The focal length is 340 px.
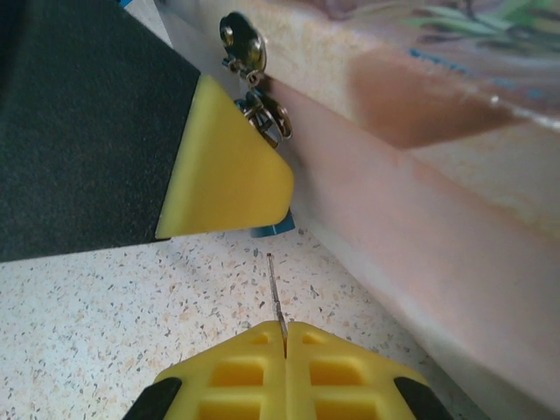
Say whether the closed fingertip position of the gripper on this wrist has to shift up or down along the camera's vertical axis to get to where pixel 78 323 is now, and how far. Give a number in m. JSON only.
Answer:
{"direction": "down", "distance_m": 0.030}

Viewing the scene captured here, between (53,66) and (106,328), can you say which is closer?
(53,66)

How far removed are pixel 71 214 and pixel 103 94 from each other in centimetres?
2.2

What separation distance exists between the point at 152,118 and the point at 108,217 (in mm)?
20

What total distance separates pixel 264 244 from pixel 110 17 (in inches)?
5.36

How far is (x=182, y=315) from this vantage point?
0.178 m

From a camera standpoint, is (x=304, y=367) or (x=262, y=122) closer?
(x=304, y=367)

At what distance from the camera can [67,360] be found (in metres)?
0.188

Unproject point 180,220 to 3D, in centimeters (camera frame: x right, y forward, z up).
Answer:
(-1.9, 6.5, -0.1)

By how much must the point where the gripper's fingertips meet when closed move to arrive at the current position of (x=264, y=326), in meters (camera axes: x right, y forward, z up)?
(-0.006, -0.006, 0.006)

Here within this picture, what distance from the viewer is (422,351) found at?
0.130 meters

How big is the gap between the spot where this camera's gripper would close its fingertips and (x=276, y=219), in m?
0.033

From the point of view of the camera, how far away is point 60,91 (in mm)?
58

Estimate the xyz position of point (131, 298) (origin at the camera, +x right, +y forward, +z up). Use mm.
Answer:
(-86, 196, -49)

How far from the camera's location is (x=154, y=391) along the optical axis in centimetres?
6.0

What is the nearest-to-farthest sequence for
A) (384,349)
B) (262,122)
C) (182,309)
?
(262,122)
(384,349)
(182,309)

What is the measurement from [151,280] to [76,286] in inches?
2.39

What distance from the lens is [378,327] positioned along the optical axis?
140 millimetres

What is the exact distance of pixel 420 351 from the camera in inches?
5.11

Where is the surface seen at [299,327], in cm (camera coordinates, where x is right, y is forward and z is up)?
(0.5, 8.6, -2.9)

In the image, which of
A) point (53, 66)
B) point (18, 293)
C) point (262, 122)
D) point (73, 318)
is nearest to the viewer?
point (53, 66)

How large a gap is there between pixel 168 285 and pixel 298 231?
80mm

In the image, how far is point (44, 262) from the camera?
0.805 feet

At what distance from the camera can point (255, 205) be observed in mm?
82

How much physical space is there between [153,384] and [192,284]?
126mm

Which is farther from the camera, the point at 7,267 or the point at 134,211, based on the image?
the point at 7,267

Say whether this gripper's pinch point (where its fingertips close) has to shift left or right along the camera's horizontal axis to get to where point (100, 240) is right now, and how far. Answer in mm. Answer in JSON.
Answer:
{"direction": "left", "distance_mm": 34}
